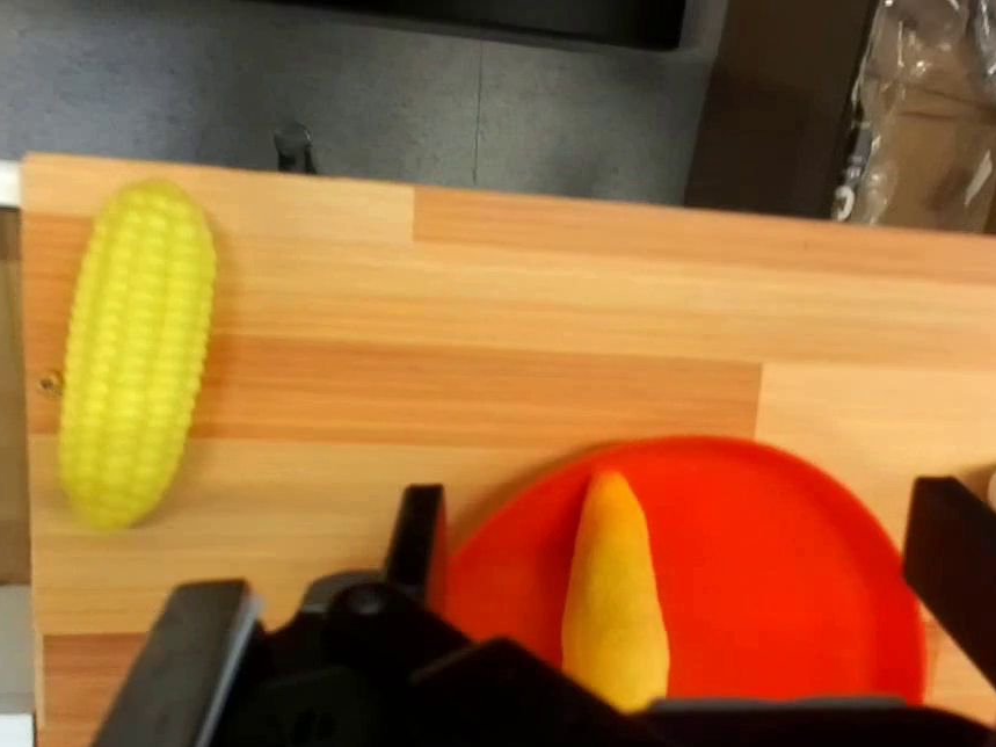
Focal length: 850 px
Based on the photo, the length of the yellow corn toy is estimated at 9.4 cm.
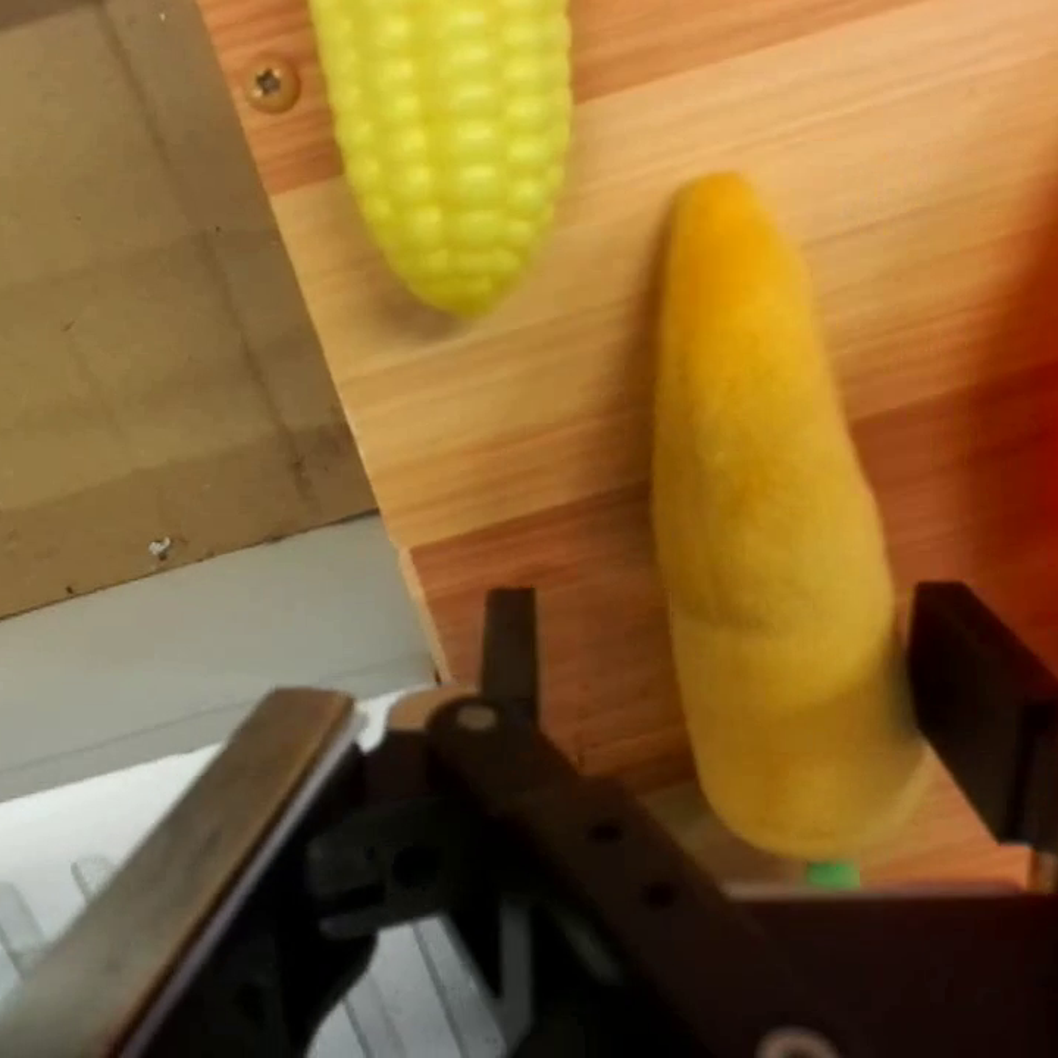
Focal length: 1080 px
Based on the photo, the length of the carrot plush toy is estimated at 10.5 cm.
